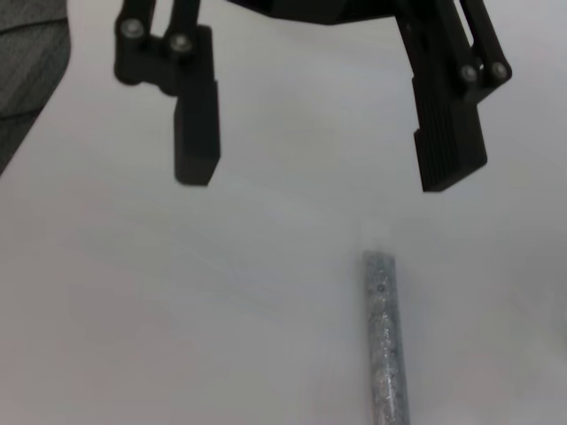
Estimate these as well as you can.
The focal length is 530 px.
The camera sees point 223,98 at a depth of 26.7 cm.
The picture puts point 524,386 at a depth of 23.3 cm.
The z-distance from the camera to point 337,227 is 24.9 cm.
A straight line from point 290,289 to point 223,98 would be 10.2 cm long.
The distance from the camera to point 290,289 comes out to 23.5 cm.
